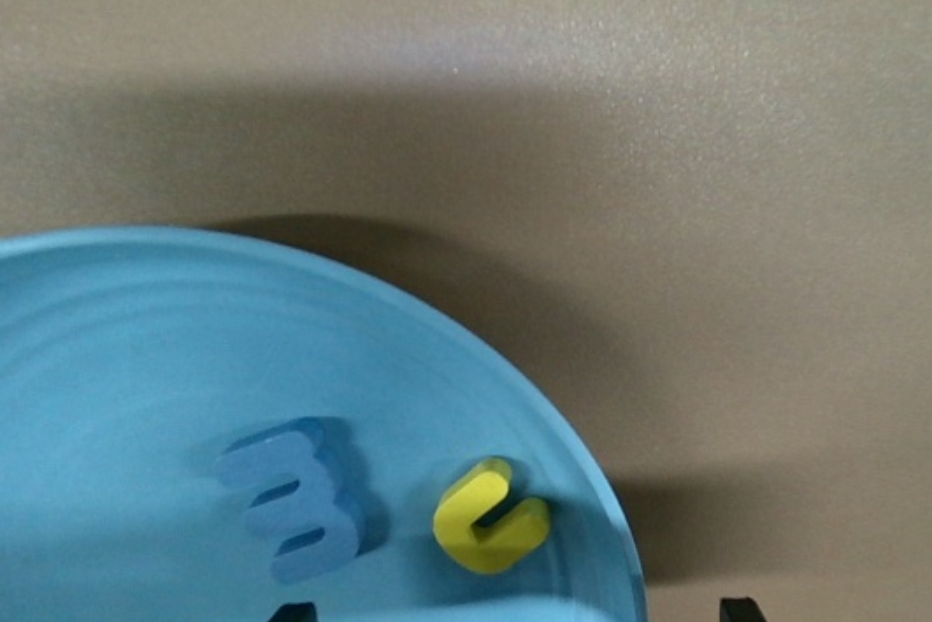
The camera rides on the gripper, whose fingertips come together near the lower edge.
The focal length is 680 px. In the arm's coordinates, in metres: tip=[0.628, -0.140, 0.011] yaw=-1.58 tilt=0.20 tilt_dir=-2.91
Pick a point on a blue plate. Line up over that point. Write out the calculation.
Blue plate: pixel (158, 345)
Where the gripper would land: (521, 584)
Offset right in the picture: about -0.078 m
Offset up in the picture: about 0.066 m
Picture right, in the arm's axes = (cos(yaw), sin(yaw)) = (cos(-1.58), sin(-1.58)) = (-0.009, -1.000)
Picture up, in the arm's axes = (-sin(yaw), cos(yaw)) = (1.000, -0.009)
Move = offset right * picture right + offset up * picture up = -0.078 * (-0.009, -1.000) + 0.066 * (1.000, -0.009) = (0.067, 0.077) m
Goal = tip + move = (0.628, -0.140) + (0.067, 0.077) = (0.695, -0.063) m
Length of the move = sqrt(0.067^2 + 0.077^2) = 0.102 m
Lined up to begin with (within 0.02 m)? 0.102 >= 0.02, so no
